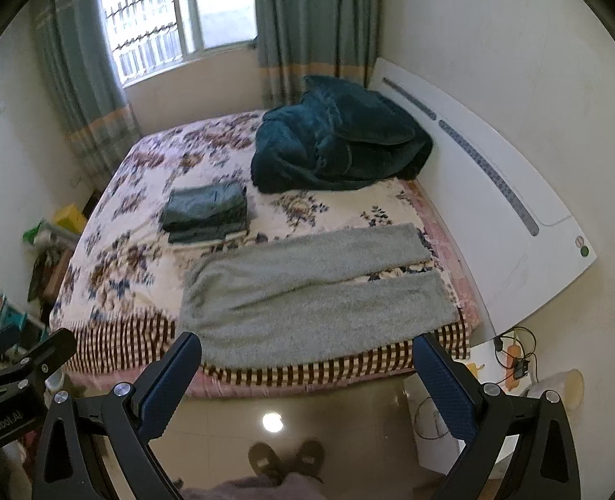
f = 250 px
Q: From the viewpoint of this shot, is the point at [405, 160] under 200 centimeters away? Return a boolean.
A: true
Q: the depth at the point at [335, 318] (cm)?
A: 73 centimeters
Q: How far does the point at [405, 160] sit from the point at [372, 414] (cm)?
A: 120 centimeters
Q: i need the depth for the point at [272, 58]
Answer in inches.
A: 57 inches
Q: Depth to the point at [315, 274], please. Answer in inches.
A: 33 inches
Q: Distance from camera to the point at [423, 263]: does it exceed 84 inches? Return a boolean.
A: false
